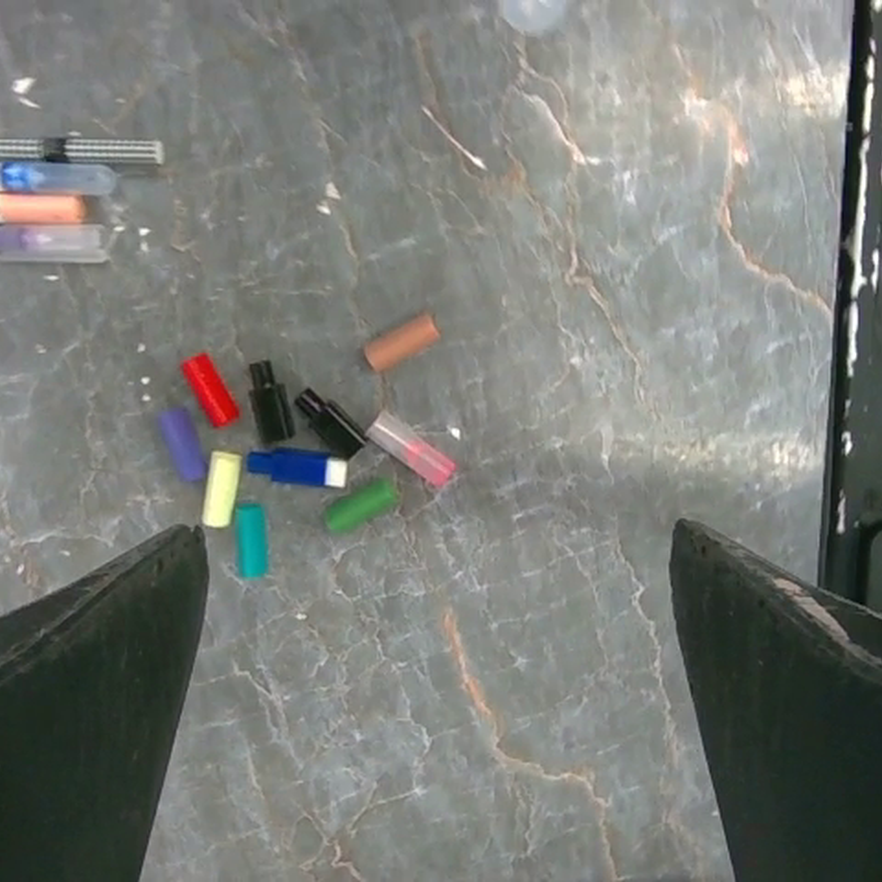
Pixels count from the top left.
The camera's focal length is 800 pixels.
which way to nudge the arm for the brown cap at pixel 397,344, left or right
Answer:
Left
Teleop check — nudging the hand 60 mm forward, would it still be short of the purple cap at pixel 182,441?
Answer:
Yep
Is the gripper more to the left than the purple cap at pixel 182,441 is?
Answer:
Nope
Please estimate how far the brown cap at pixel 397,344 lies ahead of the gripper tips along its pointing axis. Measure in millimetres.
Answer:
156 mm
